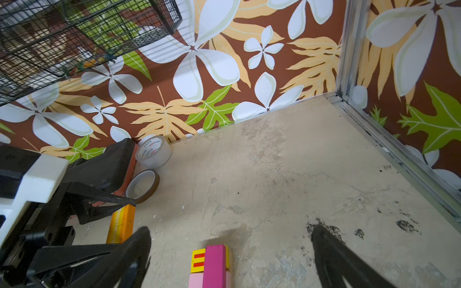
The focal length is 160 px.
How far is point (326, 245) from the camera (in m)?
0.08
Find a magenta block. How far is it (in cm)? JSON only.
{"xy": [215, 252], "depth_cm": 23.8}
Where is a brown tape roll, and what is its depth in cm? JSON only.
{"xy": [143, 185], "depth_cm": 44.3}
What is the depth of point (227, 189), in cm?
35.6
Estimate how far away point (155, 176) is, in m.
0.43
